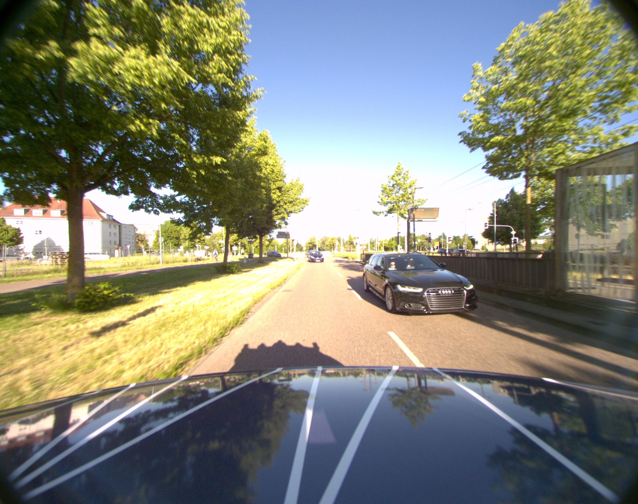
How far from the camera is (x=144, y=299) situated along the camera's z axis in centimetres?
778

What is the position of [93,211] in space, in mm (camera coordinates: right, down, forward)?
(-69370, -13265, 68489)

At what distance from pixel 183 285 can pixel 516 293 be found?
13.1 m

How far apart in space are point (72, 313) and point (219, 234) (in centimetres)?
7863

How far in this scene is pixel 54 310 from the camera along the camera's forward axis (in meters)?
5.70

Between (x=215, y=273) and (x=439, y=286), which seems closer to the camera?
(x=439, y=286)

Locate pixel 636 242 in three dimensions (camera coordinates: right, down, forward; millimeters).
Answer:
(4839, -192, 3424)

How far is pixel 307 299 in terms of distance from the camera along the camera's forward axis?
26.1ft

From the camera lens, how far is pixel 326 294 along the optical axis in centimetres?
867

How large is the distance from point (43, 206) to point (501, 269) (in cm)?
1454

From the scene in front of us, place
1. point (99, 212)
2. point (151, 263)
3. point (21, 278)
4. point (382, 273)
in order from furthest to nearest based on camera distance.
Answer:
point (99, 212), point (151, 263), point (21, 278), point (382, 273)

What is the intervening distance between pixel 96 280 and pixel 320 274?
11.3 meters

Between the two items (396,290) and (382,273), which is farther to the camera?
(382,273)

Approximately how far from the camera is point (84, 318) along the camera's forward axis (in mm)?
5913

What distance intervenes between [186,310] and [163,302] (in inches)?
87.5

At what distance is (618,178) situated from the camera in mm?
4606

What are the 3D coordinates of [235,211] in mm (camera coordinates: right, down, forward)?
(-5376, -2700, 14144)

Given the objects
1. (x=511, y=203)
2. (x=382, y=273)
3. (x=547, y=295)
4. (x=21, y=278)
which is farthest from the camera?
(x=511, y=203)

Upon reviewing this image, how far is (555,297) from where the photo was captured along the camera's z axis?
4.77 meters

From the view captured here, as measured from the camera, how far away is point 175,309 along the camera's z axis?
6402mm

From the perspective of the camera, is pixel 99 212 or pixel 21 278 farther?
pixel 99 212

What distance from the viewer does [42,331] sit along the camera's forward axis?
4.97 m

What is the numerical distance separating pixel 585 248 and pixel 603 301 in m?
1.51
